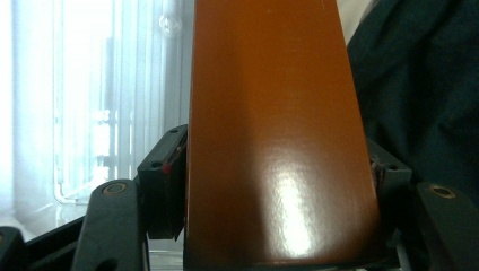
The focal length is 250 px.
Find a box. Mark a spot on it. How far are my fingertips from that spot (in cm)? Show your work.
Where the fingertips would meet: at (261, 140), depth ≈ 11.2 cm
Box: at (271, 140), depth ≈ 7.5 cm
Ahead = object depth − fingertip depth = 7.5 − 11.2 = -3.7 cm
Right of the fingertips ≈ 0.0 cm
Down from the fingertips ≈ 0.0 cm
Total distance = √(ahead² + right² + down²) = √((-3.7)² + 0.0² + 0.0²) = 3.7 cm
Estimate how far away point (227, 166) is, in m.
0.072
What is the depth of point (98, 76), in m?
0.173
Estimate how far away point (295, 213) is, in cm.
6.8
